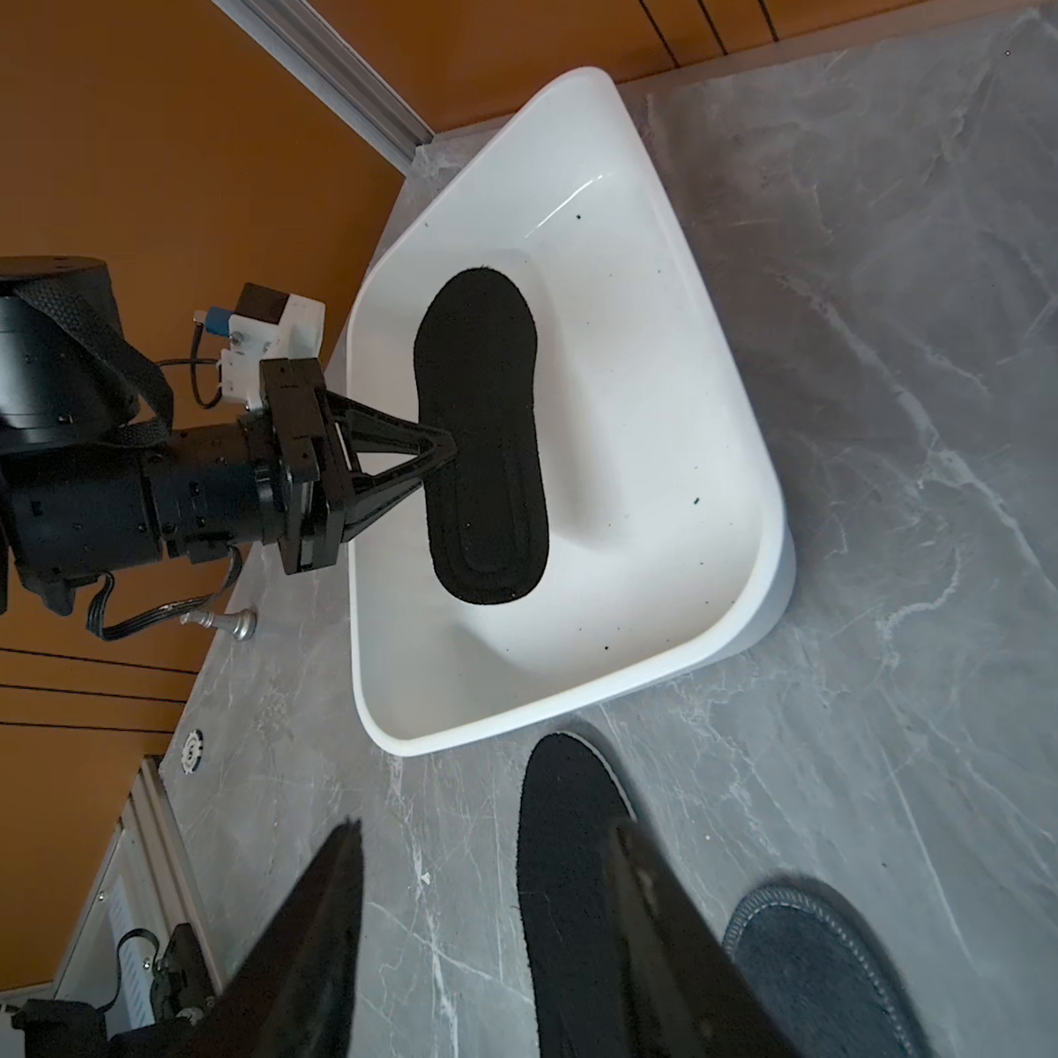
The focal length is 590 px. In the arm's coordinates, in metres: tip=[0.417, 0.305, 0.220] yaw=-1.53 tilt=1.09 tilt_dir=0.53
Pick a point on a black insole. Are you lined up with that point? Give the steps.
Black insole: at (476, 339)
Where the gripper would land if it went straight down: (836, 832)
Offset right in the picture ≈ -0.146 m
Offset up in the picture ≈ 0.277 m
Picture right, in the arm's axes = (cos(yaw), sin(yaw)) = (cos(-1.53), sin(-1.53)) = (0.041, -0.999)
Picture up, in the arm's axes = (-sin(yaw), cos(yaw)) = (0.999, 0.041)
Move = offset right × picture right + offset up × picture up = -0.146 × (0.041, -0.999) + 0.277 × (0.999, 0.041) = (0.271, 0.157) m
Target = tip + move = (0.417, 0.305) + (0.271, 0.157) = (0.688, 0.462) m
Length of the move = √(0.271² + 0.157²) = 0.313 m
Lined up (within 0.02 m)? 0.313 ≥ 0.02, so no
